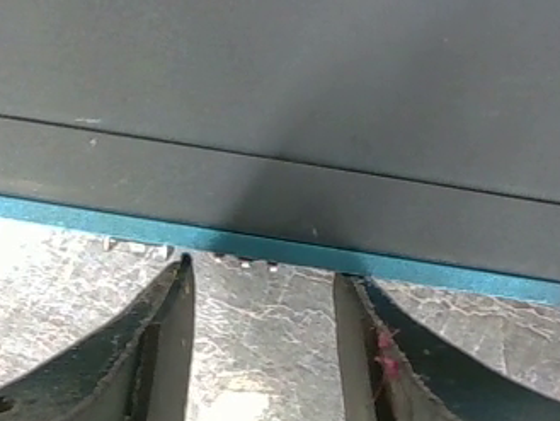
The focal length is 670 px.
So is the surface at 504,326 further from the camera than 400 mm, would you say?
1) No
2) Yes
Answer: 1
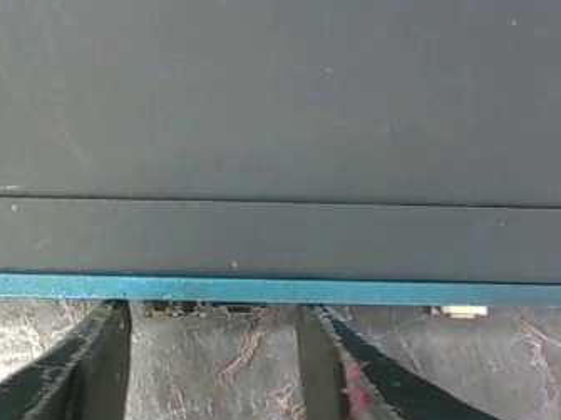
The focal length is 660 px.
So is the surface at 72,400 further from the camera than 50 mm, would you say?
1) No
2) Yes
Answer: 2
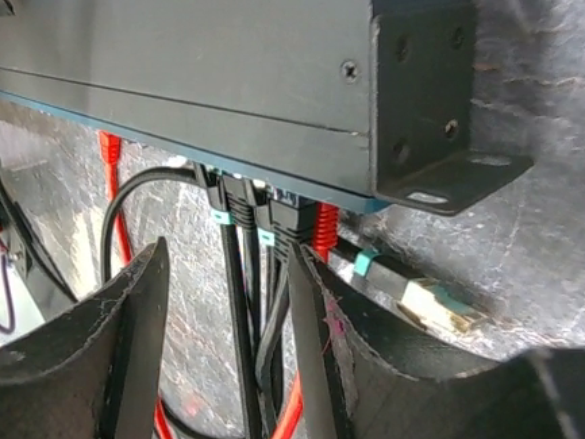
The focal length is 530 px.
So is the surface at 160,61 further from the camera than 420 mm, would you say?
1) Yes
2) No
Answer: 2
